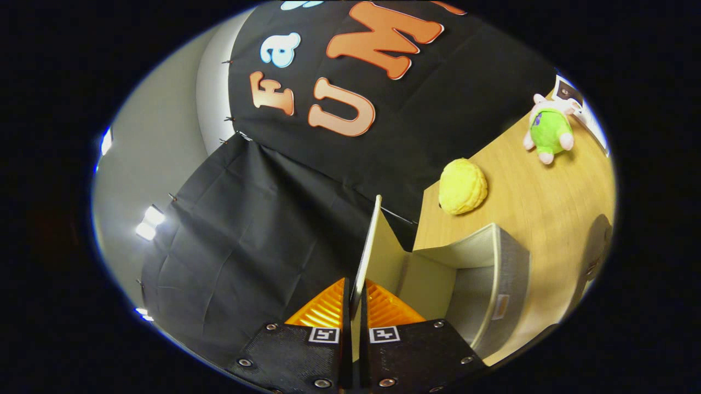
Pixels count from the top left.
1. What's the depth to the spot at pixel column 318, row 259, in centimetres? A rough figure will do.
82
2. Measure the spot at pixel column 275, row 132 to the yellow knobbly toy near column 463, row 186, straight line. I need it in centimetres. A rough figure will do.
100
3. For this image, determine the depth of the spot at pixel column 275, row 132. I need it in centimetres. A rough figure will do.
90
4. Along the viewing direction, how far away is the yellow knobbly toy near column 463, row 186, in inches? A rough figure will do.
16
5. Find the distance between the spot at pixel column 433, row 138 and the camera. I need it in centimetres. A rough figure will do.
60
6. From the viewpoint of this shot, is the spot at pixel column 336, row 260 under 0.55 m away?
no
